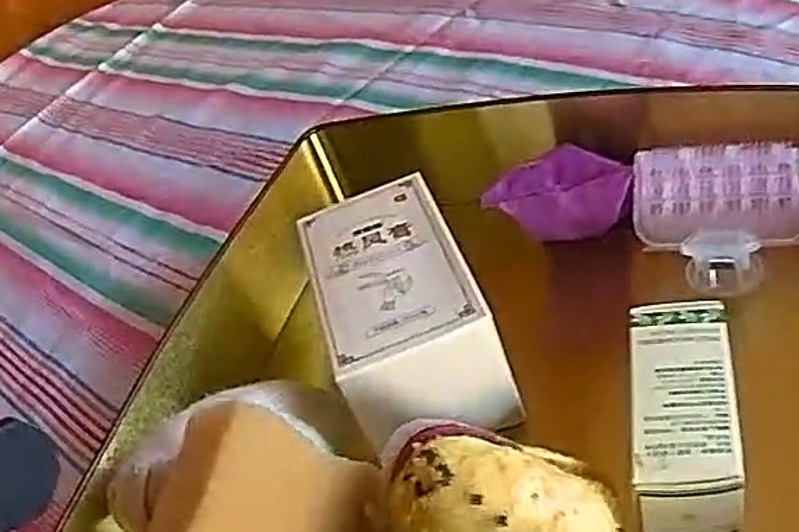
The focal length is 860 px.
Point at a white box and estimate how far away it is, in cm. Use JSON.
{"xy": [408, 309], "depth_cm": 26.9}
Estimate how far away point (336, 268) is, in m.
0.294
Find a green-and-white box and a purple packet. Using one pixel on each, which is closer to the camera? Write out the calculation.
Green-and-white box: at (686, 421), depth ≈ 23.9 cm
Purple packet: at (568, 198), depth ≈ 31.6 cm
Depths: 23.9 < 31.6
Closer: green-and-white box
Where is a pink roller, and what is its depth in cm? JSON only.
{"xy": [721, 191], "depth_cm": 30.4}
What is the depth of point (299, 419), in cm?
26.5
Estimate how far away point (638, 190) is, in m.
0.314
